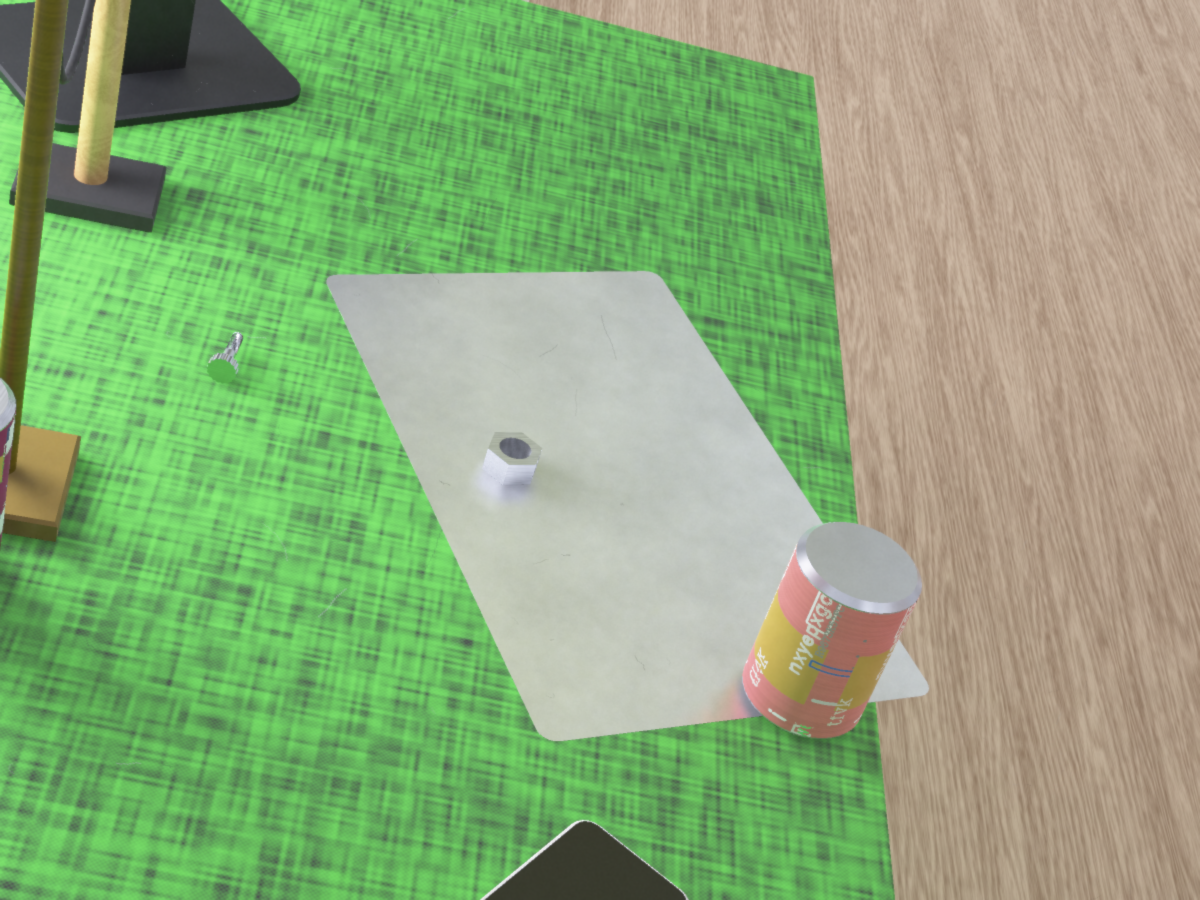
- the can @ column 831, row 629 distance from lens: 1.13 meters
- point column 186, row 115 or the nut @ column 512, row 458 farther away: Point column 186, row 115
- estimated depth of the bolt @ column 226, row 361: 1.28 meters
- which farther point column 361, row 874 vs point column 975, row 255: Point column 975, row 255
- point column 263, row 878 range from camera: 1.00 meters
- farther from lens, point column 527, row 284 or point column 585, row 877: Point column 527, row 284
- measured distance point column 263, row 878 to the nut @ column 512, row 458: 0.36 meters
